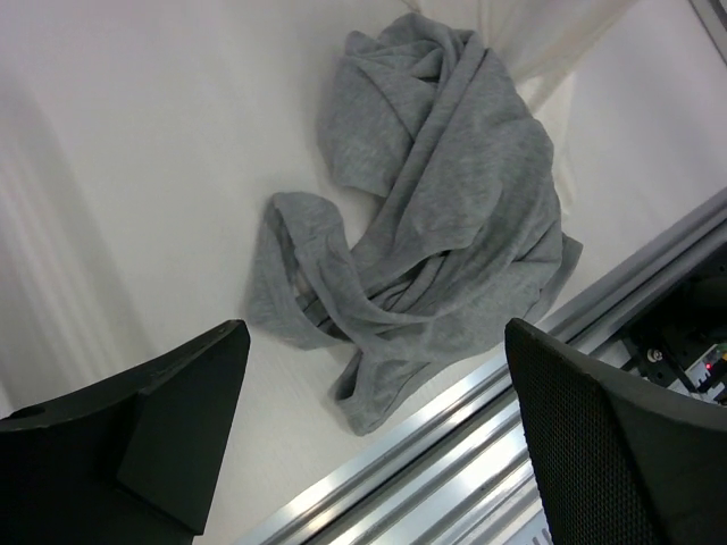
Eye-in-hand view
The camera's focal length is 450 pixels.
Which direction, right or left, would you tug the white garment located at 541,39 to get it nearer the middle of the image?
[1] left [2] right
1

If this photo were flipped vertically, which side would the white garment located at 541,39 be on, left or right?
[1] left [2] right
2

